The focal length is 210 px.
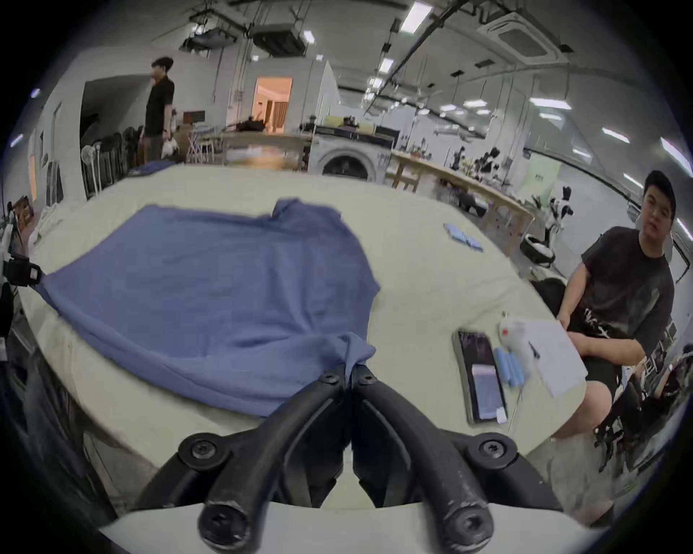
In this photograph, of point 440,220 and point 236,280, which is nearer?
point 236,280

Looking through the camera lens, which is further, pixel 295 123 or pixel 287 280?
pixel 295 123

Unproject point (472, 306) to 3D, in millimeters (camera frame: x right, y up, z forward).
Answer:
(261, -60, 371)

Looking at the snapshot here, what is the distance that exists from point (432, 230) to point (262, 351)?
64.3cm

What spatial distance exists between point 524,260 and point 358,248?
11.798 feet

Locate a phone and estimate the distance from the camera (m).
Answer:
(480, 374), 0.240 m

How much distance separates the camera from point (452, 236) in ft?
2.101

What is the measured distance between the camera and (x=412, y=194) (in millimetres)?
1032

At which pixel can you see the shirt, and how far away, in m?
(210, 284), 0.271 m

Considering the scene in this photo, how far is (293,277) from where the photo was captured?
1.064 feet

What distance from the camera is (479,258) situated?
22.74 inches

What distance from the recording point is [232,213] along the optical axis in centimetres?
45.6

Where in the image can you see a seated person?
[630, 293]

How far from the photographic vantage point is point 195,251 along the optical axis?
1.035ft

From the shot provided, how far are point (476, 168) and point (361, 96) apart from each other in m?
4.790

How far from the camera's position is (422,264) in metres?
0.448

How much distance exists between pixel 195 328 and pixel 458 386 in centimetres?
36.2

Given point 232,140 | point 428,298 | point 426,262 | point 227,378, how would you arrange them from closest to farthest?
point 227,378, point 428,298, point 426,262, point 232,140

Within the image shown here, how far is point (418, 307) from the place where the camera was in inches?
13.19

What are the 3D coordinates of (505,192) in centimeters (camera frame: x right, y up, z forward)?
(345.0, 183.7, 333.6)
